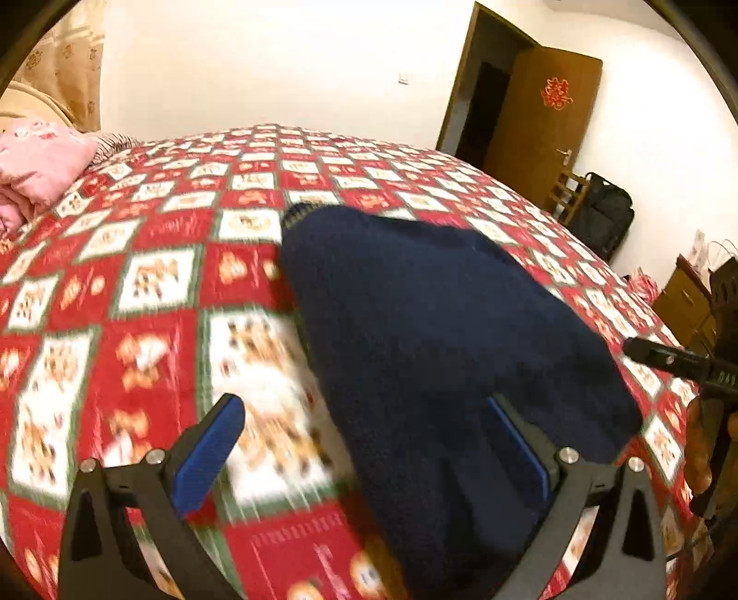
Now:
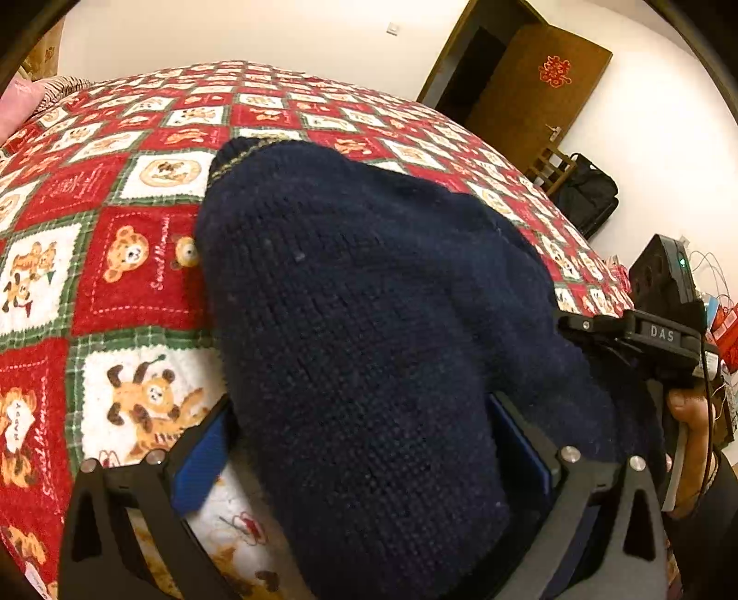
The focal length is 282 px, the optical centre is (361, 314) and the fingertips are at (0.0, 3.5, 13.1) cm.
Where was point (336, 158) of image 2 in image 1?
[362, 214]
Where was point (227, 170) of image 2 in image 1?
[292, 225]
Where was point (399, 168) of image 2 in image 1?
[409, 216]
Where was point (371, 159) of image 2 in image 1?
[388, 211]
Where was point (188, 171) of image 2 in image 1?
[262, 223]
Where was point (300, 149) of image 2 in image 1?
[338, 210]
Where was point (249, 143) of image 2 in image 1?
[303, 208]
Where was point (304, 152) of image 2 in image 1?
[340, 212]
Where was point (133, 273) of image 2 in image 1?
[239, 280]
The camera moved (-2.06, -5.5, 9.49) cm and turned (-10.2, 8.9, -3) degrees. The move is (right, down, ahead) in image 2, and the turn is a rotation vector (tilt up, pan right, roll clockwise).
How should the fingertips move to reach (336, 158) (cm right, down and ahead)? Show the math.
In image 1: (362, 214)
Lens distortion: too large to triangulate
Estimated depth: about 12.1 cm
Right of the camera: about -1.2 cm
Down from the camera: about -7.5 cm
From the fingertips = (right, down, depth) - fingertips = (-1.2, -7.5, 12.1) - (0.0, 3.5, 13.1) = (-1.2, -11.0, -1.0) cm
Is that point where the fingertips would close? no
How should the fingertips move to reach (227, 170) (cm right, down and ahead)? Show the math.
In image 1: (292, 225)
Lens distortion: too large to triangulate
Estimated depth: about 11.2 cm
Right of the camera: about -6.4 cm
Down from the camera: about -6.9 cm
From the fingertips = (right, down, depth) - fingertips = (-6.4, -6.9, 11.2) - (0.0, 3.5, 13.1) = (-6.4, -10.4, -1.9) cm
Is that point where the fingertips would close? no
